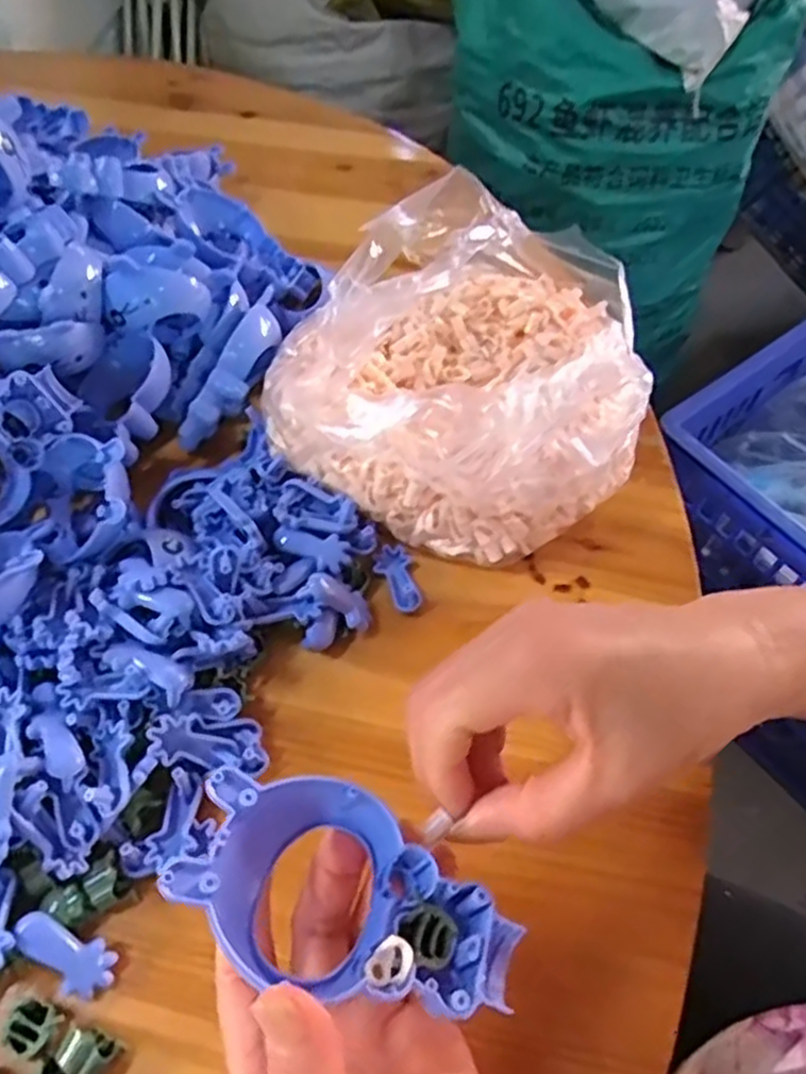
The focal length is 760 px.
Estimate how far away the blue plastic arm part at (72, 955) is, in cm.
28.5
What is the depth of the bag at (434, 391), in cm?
41.0
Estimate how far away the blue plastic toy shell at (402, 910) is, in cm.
22.6
